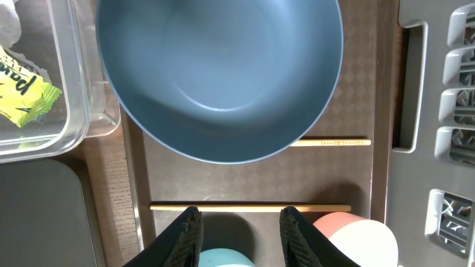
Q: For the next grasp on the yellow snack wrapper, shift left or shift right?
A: Left.
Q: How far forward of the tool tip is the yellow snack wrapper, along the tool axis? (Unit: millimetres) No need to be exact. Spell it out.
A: Ninety-four millimetres.
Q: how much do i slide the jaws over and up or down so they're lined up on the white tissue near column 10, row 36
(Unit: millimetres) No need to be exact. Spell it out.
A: Left by one hundred seventy-six millimetres and up by fifty-nine millimetres.
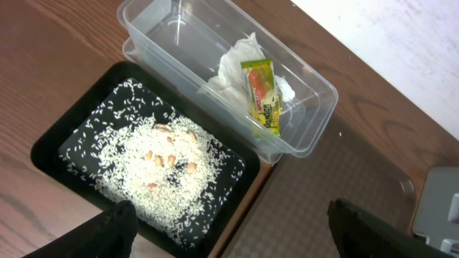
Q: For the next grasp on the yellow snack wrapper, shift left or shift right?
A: Right.
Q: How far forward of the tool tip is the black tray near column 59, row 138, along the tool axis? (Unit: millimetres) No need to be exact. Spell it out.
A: Two hundred eighteen millimetres.
